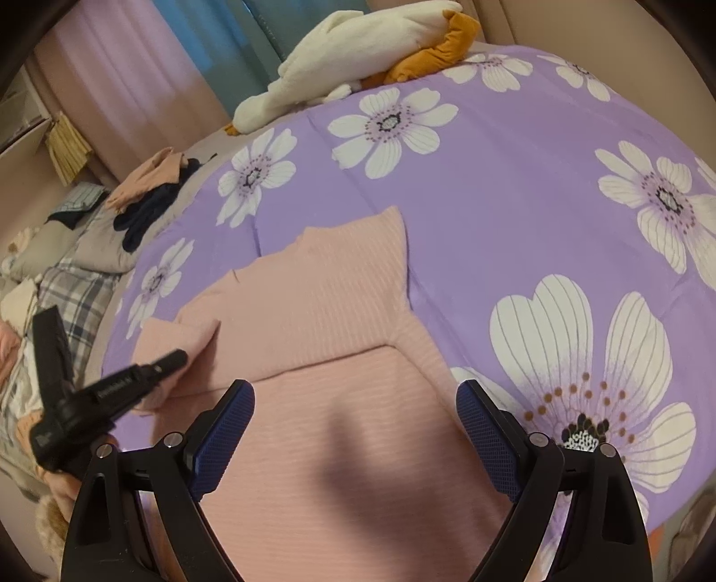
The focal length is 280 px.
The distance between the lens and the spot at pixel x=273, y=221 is 40 cm.
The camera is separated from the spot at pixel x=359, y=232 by 29 cm.
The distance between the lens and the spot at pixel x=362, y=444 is 17 cm.
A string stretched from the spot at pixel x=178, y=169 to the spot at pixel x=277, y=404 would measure 75 cm.
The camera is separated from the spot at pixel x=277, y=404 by 22 cm.
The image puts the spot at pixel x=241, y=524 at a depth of 16 cm.
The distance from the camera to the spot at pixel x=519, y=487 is 6 cm.
